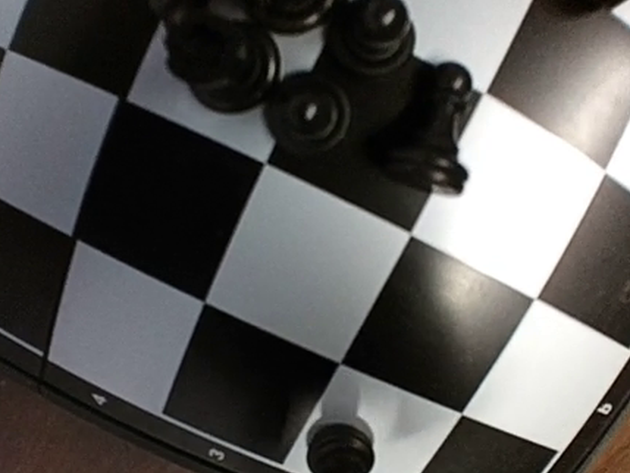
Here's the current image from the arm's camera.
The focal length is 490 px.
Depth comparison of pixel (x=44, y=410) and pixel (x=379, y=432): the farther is pixel (x=44, y=410).
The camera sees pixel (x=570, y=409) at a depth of four inches.
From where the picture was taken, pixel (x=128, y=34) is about four inches away.
